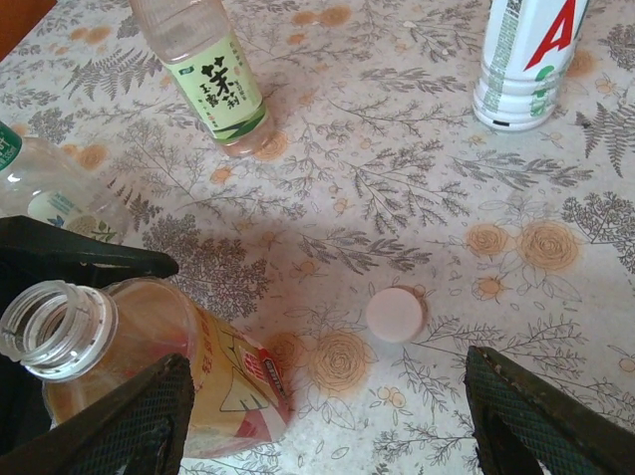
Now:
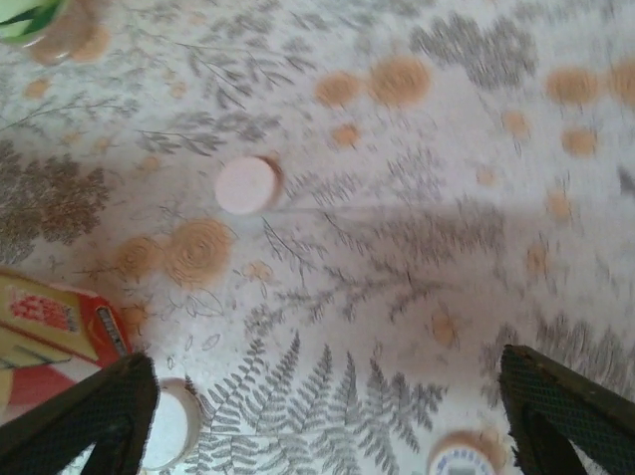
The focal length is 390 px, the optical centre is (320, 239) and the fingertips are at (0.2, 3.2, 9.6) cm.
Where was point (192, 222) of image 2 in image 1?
[338, 333]
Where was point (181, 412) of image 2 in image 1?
out of view
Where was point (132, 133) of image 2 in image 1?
[295, 235]
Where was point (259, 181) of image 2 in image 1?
[408, 314]
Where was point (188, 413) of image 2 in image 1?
out of view
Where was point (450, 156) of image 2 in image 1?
[593, 336]
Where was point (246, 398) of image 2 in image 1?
out of view
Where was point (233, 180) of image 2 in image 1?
[384, 305]
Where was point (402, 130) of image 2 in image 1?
[545, 296]
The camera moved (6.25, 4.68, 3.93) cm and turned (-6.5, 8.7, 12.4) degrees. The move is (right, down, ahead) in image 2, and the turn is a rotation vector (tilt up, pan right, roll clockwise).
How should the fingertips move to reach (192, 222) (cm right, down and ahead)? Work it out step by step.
Match in image 1: (338, 333)
Lens distortion: small
Corrected for the turn = (338, 333) rotated by (6.5, -8.7, -12.4) degrees = (294, 288)
Parallax in x = 294 - 192 = 102 px
Pixels from centre = 294 - 320 = -26 px
Depth = (focal length * move right - pixels from centre * move ahead) / parallax = (390 * 6.25 - (-26) * 3.93) / 102 = (2437.5 - (-102.18)) / 102 = 2539.68 / 102 = 24.9 cm
Right of the camera = (x - centre x) * depth / focal length = (192 - 320) * 24.9 / 390 = -8.2 cm
Down from the camera = (y - centre y) * depth / focal length = (222 - 239) * 24.9 / 390 = -1.1 cm
From the fingertips = (right, down, depth) - fingertips = (-8.2, -1.1, 24.9) - (0.2, 3.2, 9.6) = (-8.4, -4.3, 15.3) cm
If I closed now, would that point be between the fingertips? no
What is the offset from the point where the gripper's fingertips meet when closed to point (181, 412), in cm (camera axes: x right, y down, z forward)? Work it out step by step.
Match in image 1: out of view, so can't triangulate
Depth ≈ 20.1 cm
Right of the camera = (x - centre x) * depth / focal length = (181 - 320) * 20.1 / 390 = -7.2 cm
Down from the camera = (y - centre y) * depth / focal length = (412 - 239) * 20.1 / 390 = 8.9 cm
From the fingertips = (right, down, depth) - fingertips = (-7.2, 8.9, 20.1) - (0.2, 3.2, 9.6) = (-7.4, 5.7, 10.5) cm
If I closed now, would that point be between the fingertips? no
